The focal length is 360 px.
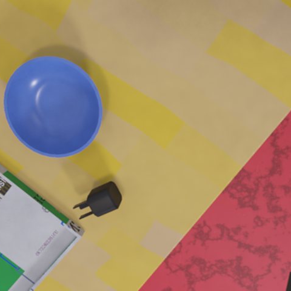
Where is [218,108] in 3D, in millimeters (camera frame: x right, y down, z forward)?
(69, -35, 341)

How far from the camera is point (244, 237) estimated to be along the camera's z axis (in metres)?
1.040

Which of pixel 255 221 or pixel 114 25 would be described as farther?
pixel 255 221

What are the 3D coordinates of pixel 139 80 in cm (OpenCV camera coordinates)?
(-0.6, -6.1, 34.3)

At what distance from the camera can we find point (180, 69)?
335 mm

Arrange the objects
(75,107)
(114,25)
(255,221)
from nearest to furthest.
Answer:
(114,25) → (75,107) → (255,221)

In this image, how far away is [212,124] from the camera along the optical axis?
13.62 inches

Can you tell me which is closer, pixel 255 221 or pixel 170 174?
pixel 170 174

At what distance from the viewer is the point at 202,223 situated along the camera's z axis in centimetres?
104.5

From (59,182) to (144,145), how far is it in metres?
0.100

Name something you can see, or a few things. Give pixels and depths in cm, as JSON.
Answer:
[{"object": "bowl", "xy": [53, 107], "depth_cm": 35.6}, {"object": "plug", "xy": [102, 200], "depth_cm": 35.0}]

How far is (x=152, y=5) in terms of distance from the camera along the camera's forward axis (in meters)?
0.323

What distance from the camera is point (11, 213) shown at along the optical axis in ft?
1.304

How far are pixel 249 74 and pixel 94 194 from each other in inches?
7.23

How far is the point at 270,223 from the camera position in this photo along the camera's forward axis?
1018 millimetres

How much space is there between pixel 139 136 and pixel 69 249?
0.146 meters

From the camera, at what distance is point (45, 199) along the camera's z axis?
39.1 centimetres
